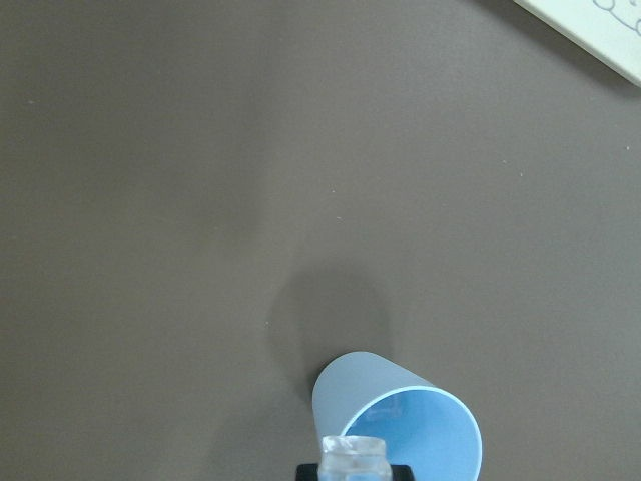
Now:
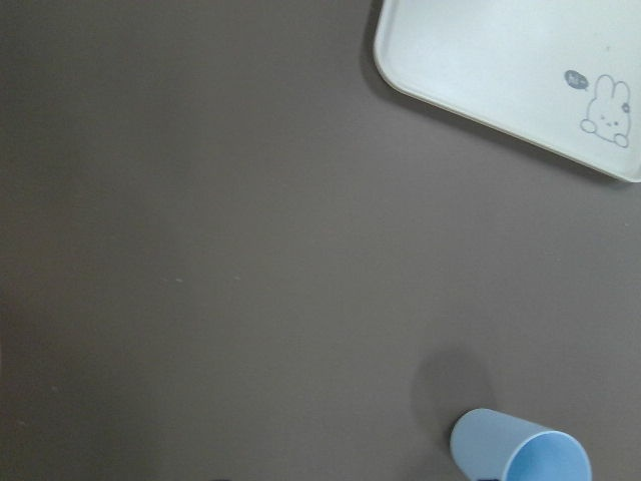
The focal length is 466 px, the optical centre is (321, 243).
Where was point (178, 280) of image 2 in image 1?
out of view
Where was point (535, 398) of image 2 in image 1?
[450, 355]
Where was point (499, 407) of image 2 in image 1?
[396, 356]
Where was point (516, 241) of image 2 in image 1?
[464, 134]
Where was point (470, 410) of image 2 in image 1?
[350, 351]
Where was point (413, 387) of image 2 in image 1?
[274, 304]
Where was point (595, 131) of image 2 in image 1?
[611, 9]
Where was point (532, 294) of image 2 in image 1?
[473, 214]
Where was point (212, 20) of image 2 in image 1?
out of view
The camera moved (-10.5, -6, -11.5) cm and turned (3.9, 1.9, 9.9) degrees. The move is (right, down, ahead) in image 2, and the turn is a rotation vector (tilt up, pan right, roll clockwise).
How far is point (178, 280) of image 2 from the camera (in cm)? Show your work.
Match in image 1: out of view, so can't triangulate
Depth by eye: about 33.8 cm
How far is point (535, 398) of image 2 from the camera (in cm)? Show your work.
Match in image 1: (450, 355)
Lens distortion: small
With the camera's turn undone = (450, 355) rotated by (-3.9, -1.9, -9.9) degrees = (456, 365)
Disparity in x = 456 - 535 = -79 px
Pixels from centre = 456 - 321 = 135 px
Depth = (focal length * move right - pixels from centre * move ahead) / disparity = (466 * (-10.5) - 135 * (-11.5)) / (-79) = (-4893 - (-1552.5)) / (-79) = -3340.5 / (-79) = 42.3 cm
